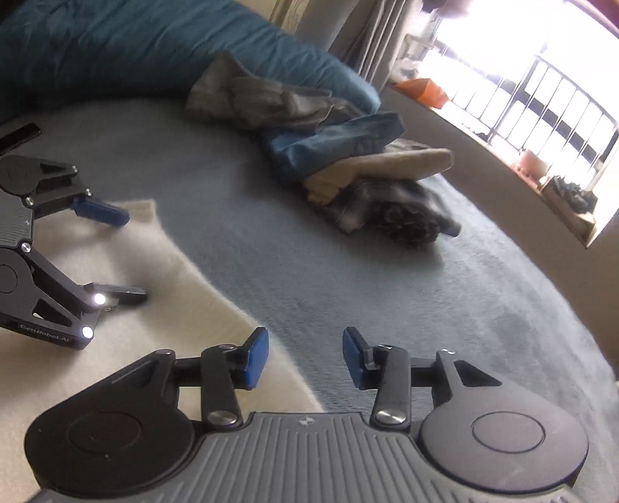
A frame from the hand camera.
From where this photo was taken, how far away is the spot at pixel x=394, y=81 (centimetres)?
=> 144.3 cm
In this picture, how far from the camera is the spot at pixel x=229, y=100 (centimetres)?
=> 47.5 cm
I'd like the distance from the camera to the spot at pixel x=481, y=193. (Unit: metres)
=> 1.254 m
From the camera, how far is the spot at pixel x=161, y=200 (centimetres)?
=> 29.5 cm
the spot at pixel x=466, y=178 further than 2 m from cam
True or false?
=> False
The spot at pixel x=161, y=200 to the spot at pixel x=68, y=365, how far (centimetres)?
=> 21.8 cm
